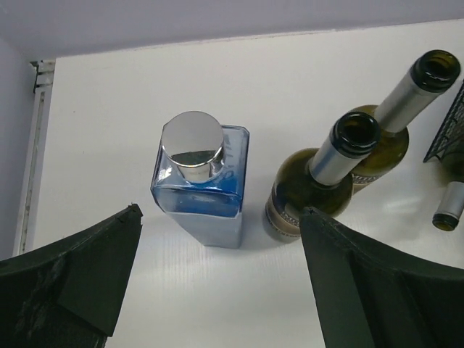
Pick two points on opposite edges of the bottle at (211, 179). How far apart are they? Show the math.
True span: about 5.6 cm
Edge pixels: (154, 175), (244, 182)
Span in pixels = sqrt((244 - 154)^2 + (182 - 175)^2) = 90 px
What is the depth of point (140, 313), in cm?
40.7
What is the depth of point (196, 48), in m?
0.560
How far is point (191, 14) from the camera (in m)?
0.512
